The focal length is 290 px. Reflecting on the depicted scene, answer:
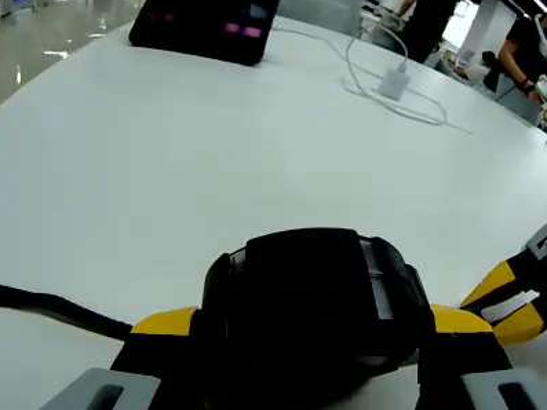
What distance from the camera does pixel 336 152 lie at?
0.978 feet

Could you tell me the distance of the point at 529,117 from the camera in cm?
102.2

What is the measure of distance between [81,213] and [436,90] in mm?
850

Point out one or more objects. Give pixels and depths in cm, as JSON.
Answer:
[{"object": "case", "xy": [316, 297], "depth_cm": 7.9}]

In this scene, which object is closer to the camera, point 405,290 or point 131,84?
point 405,290

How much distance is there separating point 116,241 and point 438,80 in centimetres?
103.2

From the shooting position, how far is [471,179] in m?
0.339

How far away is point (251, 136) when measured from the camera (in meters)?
0.281

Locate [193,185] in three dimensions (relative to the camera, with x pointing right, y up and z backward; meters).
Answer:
(-0.061, 0.014, -0.217)

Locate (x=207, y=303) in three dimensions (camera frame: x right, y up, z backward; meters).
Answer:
(-0.024, -0.035, -0.098)

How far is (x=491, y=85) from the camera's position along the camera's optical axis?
3.623 ft

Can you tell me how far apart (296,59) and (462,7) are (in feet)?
22.306

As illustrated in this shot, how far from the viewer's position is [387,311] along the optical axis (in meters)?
0.079

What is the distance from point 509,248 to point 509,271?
0.132 meters

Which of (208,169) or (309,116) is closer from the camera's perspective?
(208,169)

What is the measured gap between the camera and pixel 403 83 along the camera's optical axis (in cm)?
43.9

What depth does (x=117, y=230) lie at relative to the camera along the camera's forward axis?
173 millimetres

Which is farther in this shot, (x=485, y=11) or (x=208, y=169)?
(x=485, y=11)
